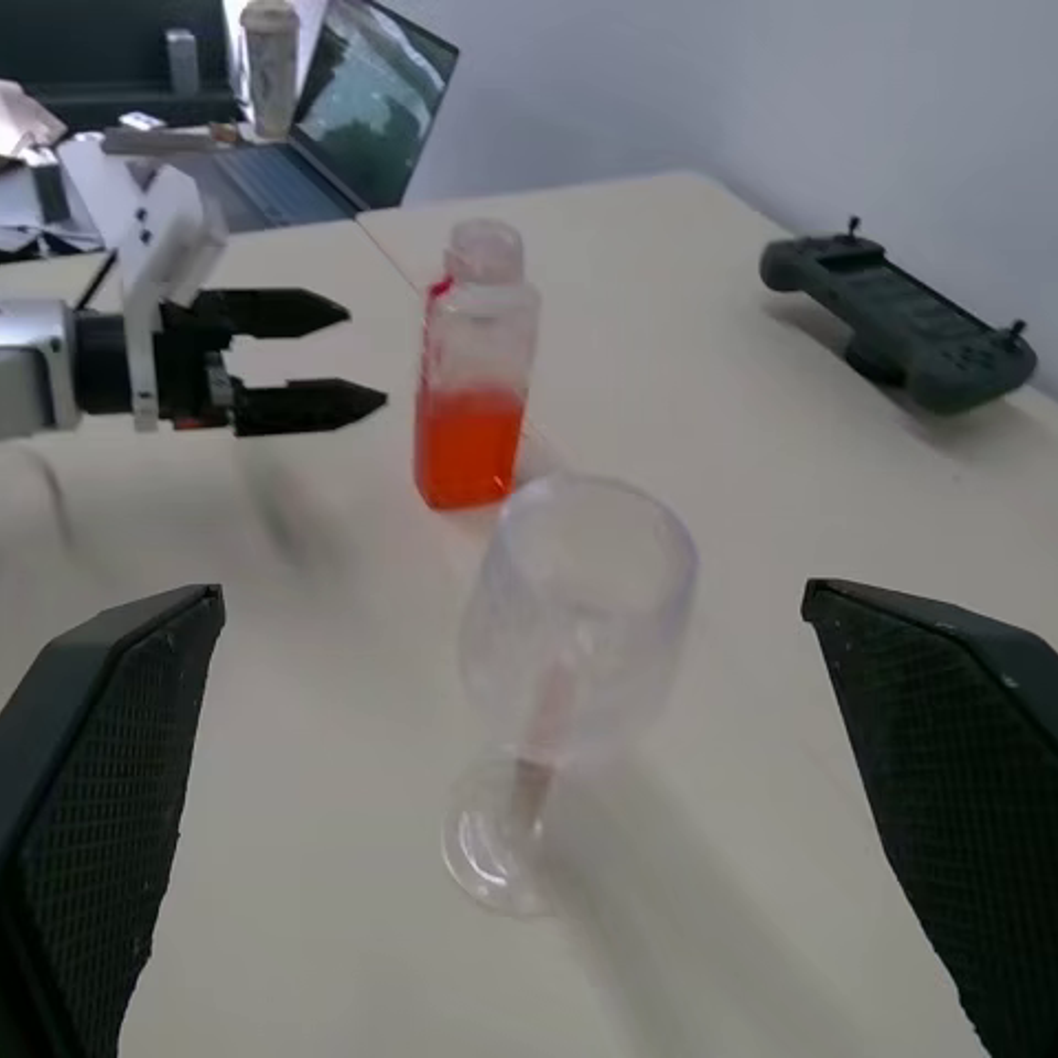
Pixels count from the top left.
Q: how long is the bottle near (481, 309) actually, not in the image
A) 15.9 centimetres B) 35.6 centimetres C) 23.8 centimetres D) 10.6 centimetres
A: A
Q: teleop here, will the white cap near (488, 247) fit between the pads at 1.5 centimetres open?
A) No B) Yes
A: A
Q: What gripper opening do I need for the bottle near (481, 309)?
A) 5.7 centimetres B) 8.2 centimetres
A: A
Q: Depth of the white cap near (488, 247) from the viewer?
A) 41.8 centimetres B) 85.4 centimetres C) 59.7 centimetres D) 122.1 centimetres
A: A
